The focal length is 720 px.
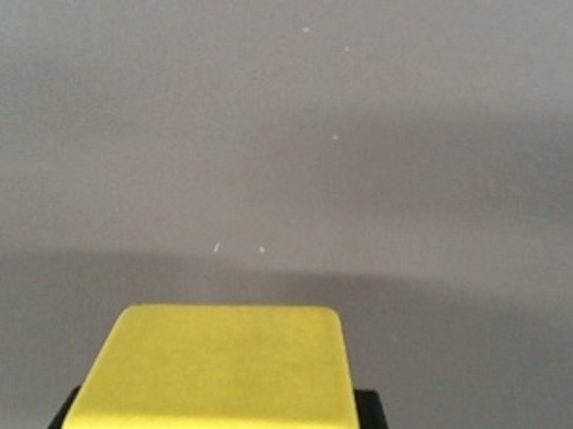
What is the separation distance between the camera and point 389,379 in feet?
0.768

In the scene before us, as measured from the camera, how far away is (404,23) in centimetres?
20.0

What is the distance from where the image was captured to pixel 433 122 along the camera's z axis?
208 mm

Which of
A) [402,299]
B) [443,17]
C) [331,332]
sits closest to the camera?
[331,332]

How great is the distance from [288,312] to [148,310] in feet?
0.105

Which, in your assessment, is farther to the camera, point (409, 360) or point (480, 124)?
point (409, 360)

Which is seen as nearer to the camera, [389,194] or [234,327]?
[234,327]

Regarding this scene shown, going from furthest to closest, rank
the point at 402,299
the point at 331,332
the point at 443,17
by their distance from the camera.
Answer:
the point at 402,299
the point at 443,17
the point at 331,332

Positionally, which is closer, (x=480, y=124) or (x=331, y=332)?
(x=331, y=332)

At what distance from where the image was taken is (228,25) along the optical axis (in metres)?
0.202

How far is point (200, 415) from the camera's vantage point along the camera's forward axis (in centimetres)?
12.7

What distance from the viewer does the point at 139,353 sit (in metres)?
0.147

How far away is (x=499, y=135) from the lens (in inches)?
8.22

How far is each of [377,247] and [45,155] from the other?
0.341ft

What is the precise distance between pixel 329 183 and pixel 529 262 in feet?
0.214

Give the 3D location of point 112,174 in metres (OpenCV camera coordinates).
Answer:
(-0.052, -0.012, 0.216)

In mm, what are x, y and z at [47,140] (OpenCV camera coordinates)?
(-71, -22, 214)

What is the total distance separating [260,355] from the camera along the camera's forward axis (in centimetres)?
14.8

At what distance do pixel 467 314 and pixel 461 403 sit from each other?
0.102ft

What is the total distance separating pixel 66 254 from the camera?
0.738 ft

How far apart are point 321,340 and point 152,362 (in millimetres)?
36

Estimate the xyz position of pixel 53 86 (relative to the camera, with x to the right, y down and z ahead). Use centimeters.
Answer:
(-6.8, -3.8, 20.9)

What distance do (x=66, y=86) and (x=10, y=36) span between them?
21 mm
